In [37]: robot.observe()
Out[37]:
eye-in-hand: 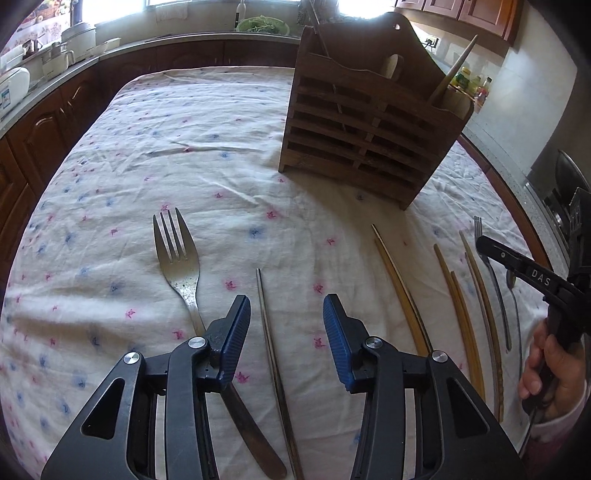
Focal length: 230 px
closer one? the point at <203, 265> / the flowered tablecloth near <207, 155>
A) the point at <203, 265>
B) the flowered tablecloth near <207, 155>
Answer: A)
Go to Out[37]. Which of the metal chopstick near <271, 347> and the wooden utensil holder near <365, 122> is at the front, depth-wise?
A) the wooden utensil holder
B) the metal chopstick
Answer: B)
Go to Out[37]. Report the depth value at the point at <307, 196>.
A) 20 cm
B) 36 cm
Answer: A)
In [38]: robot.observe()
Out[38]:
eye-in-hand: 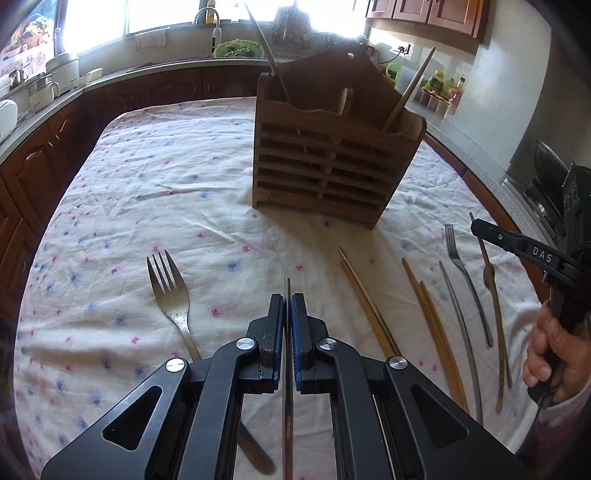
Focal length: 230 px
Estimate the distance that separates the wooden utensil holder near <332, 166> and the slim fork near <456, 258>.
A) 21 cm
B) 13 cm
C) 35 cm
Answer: A)
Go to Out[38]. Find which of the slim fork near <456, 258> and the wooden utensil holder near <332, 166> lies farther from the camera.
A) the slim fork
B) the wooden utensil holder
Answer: A)
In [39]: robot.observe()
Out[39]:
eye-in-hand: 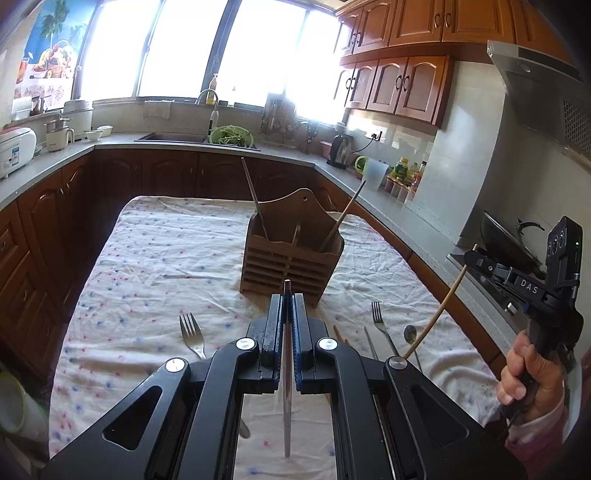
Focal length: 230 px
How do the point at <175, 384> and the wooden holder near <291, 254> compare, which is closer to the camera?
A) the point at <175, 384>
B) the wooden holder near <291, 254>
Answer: A)
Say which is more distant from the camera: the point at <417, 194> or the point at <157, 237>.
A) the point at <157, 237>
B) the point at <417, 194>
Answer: B)
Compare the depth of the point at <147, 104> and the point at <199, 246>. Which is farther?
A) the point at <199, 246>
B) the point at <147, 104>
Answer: B)
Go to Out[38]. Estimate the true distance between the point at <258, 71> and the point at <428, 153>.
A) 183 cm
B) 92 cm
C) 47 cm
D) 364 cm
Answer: B)
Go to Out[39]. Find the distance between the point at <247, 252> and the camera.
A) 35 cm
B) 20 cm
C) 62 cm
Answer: A)
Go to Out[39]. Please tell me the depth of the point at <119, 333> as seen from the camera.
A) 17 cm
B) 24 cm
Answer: B)
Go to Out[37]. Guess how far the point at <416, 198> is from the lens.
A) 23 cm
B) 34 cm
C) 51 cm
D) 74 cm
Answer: A)
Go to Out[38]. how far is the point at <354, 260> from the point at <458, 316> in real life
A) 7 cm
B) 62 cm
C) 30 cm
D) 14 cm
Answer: D)
